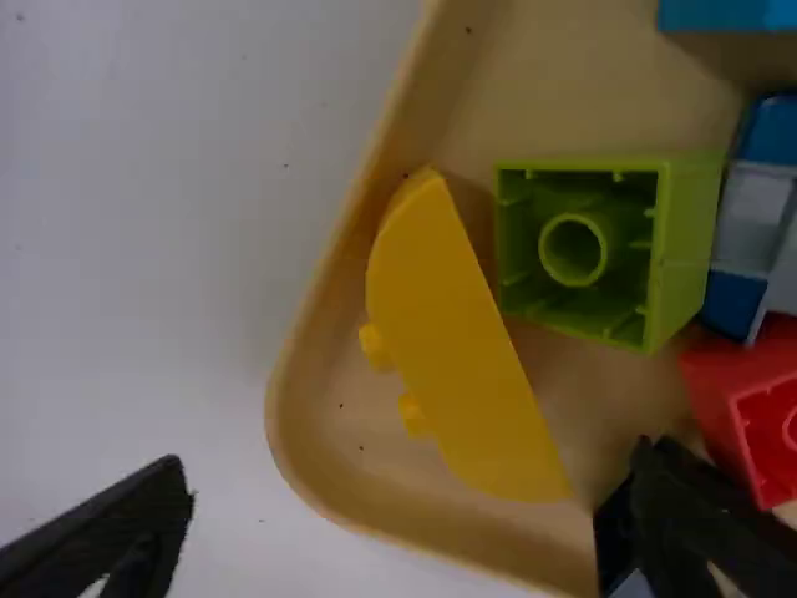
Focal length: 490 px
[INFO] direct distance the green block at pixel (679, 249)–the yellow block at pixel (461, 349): 1.6 in.
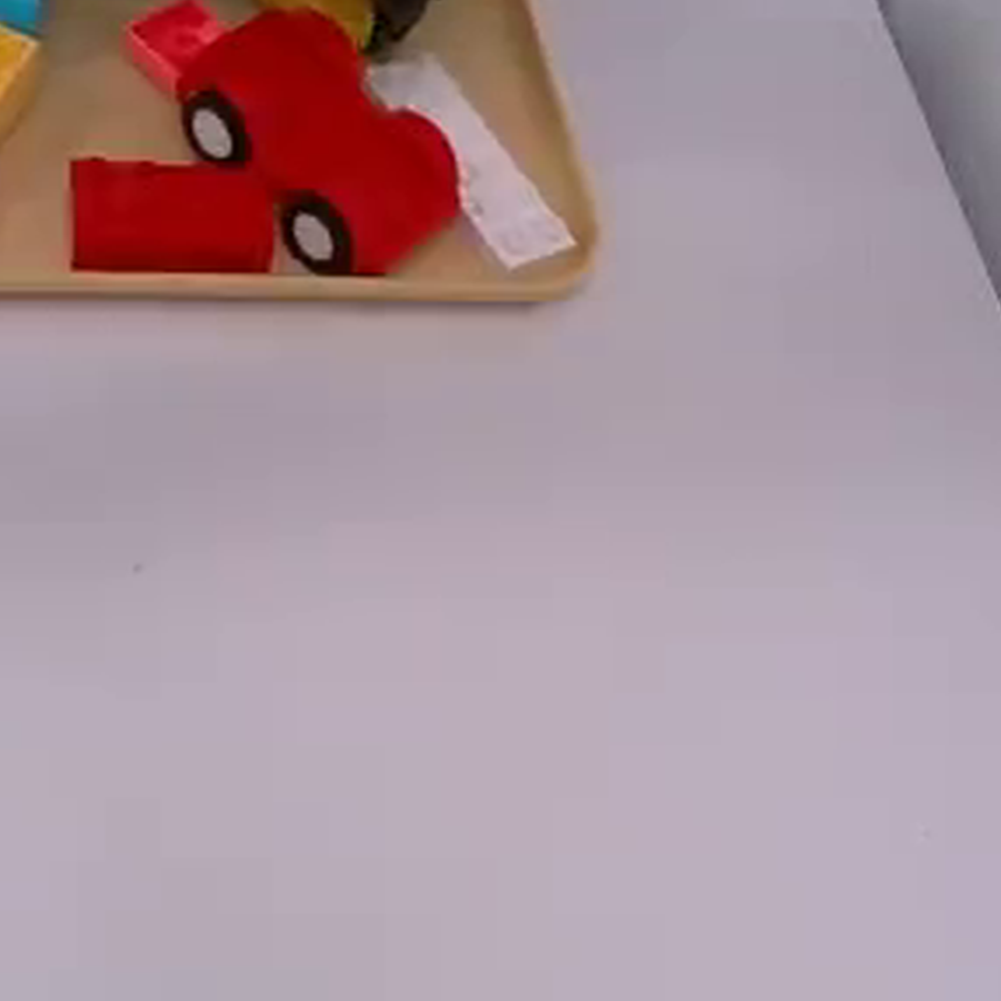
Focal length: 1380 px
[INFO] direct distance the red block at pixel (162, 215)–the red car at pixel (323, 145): 2.4 in.
